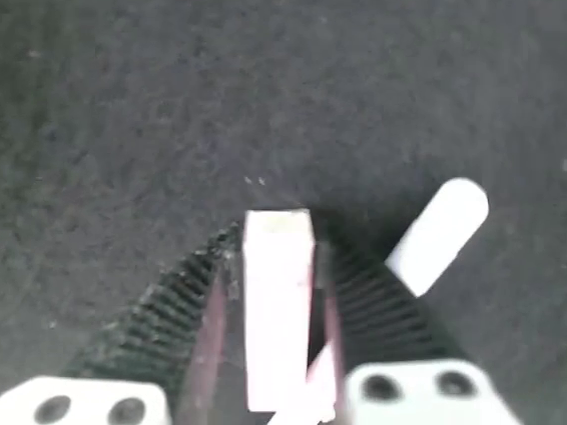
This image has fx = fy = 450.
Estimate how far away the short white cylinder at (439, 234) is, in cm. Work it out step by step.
True size ≈ 1.4 cm
Endpoints: (417, 217), (460, 250)
Size in the image = √((460 − 417)² + (250 − 217)²) = 54 px
Depth = focal length × true size / size in the image = 450 × 1.4 / 54 = 11.7 cm
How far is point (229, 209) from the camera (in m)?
0.120
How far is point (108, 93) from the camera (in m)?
0.107
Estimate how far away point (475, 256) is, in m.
0.125
